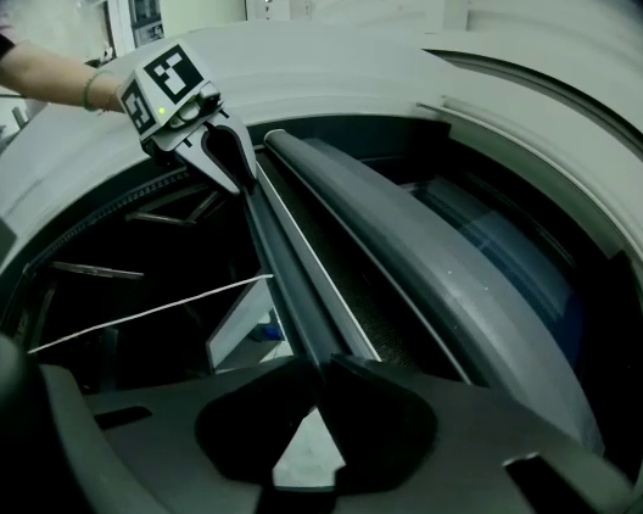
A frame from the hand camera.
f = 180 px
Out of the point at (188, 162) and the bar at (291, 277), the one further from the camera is the point at (188, 162).
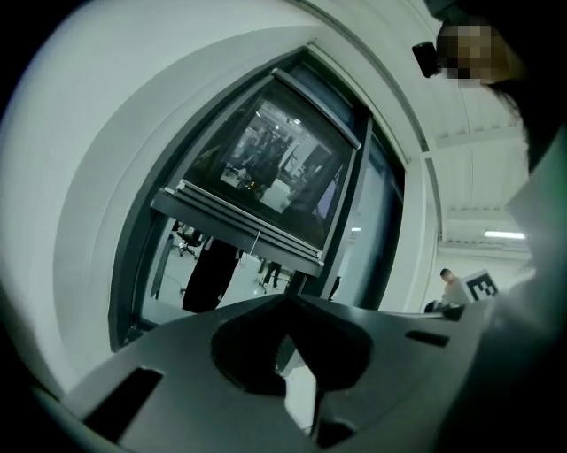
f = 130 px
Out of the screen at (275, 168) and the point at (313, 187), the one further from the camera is the point at (313, 187).
